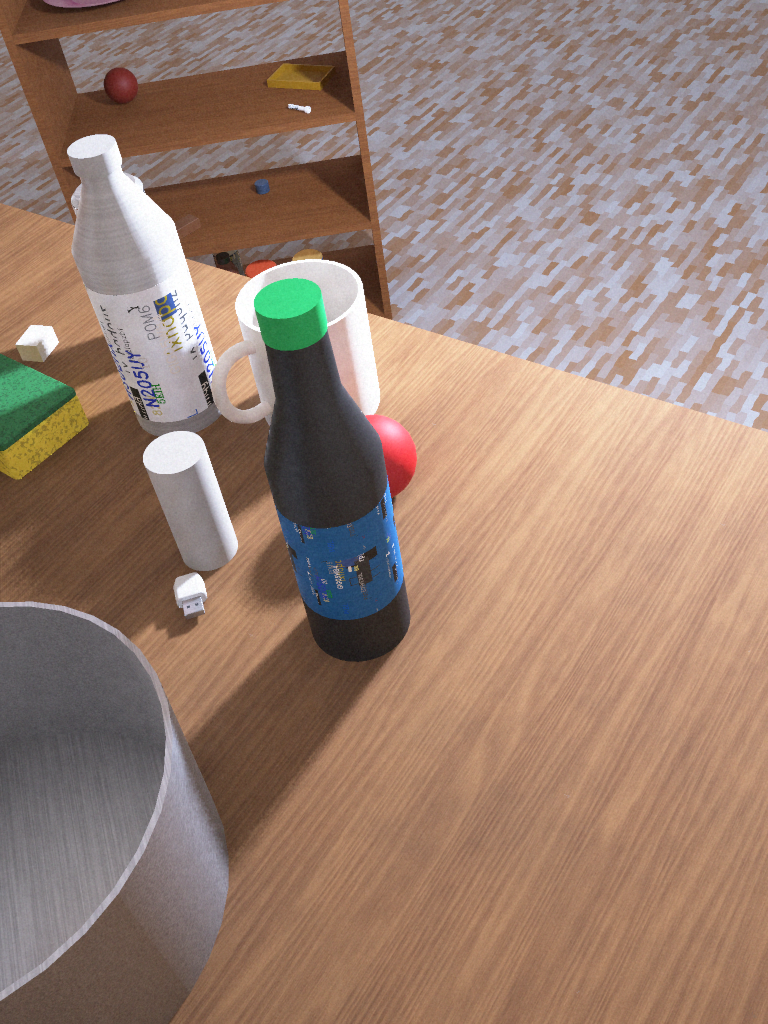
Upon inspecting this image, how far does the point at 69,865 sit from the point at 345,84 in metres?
1.768

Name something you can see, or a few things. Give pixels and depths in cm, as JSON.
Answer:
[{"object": "block", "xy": [37, 343], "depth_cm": 81.9}]

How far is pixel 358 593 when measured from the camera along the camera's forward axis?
1.776ft

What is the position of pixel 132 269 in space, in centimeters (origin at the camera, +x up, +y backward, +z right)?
(15.4, -64.1, -15.9)

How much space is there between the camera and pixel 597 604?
59.3 cm

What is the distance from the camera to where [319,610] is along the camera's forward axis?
1.831 feet

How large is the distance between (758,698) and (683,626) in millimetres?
58

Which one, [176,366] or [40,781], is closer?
[40,781]

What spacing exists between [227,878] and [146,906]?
99 mm

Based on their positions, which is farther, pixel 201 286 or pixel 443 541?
pixel 201 286

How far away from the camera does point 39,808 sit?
1.773 feet

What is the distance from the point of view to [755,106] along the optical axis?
2667 mm

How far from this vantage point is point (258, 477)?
702 mm

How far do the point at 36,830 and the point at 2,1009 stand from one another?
0.171m

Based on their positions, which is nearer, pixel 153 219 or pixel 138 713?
pixel 138 713

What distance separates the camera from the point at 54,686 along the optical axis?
539 millimetres

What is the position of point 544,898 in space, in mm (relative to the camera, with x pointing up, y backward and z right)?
(-183, -479, 76)

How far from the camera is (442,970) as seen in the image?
0.462 meters
